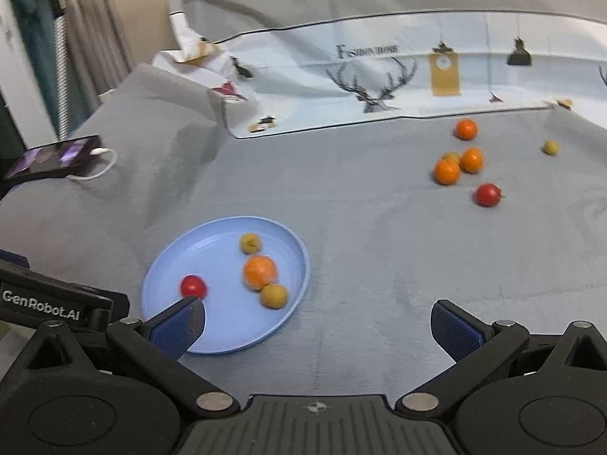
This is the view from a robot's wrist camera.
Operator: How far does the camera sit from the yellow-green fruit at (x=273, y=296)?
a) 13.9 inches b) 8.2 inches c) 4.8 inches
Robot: a
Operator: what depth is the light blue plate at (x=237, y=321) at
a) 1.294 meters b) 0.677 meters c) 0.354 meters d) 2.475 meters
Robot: c
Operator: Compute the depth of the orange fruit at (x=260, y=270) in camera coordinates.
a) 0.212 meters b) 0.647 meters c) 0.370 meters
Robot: c
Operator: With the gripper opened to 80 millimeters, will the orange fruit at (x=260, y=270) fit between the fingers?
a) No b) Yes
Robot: b
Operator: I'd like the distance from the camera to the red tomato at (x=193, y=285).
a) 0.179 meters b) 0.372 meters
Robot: b
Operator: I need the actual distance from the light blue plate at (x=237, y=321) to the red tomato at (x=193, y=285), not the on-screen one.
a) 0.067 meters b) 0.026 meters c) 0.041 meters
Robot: a
